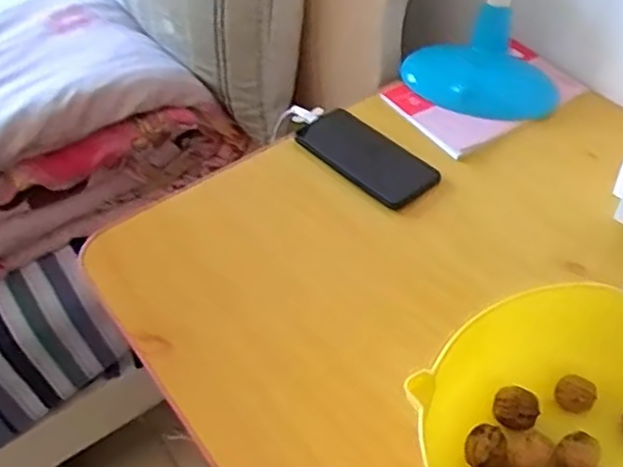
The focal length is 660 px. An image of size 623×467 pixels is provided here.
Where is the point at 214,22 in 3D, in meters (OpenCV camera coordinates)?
(-0.126, -0.279, 0.914)

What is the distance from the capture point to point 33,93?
0.872m

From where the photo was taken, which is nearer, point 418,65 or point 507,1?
point 507,1

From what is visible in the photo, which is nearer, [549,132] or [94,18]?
[549,132]

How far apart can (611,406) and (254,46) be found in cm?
64.0

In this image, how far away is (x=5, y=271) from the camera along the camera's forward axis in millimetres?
963

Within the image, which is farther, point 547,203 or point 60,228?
point 60,228

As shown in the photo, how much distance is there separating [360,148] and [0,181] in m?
0.486

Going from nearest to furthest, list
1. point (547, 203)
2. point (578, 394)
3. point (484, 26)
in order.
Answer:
point (578, 394) < point (547, 203) < point (484, 26)

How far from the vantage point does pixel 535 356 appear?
490 millimetres

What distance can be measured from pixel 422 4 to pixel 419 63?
3.17 inches

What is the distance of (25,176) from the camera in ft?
2.894

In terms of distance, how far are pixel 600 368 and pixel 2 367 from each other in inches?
33.66

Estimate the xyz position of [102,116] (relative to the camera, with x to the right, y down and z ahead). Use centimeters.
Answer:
(-26.2, -14.7, 87.8)

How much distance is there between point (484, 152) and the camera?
70.8cm

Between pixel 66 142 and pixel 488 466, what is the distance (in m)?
0.688

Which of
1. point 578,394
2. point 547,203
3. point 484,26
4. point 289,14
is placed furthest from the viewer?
point 289,14

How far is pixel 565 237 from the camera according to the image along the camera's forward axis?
70.1 centimetres

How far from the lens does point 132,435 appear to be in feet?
3.844

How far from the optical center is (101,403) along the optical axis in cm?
108.0

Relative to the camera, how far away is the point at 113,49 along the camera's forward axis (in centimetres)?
94.1

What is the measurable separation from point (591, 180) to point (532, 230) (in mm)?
82

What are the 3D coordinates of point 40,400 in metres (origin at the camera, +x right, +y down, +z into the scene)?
(-0.407, 0.256, 1.032)
